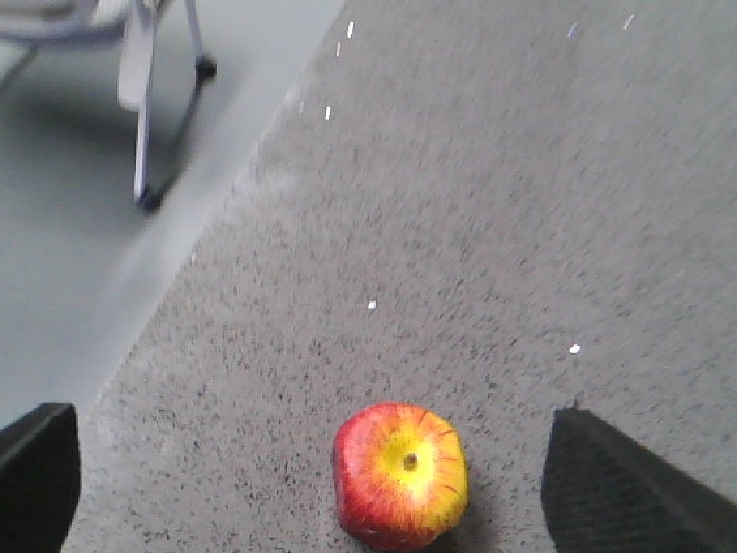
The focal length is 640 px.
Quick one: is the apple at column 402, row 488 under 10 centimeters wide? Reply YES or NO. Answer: YES.
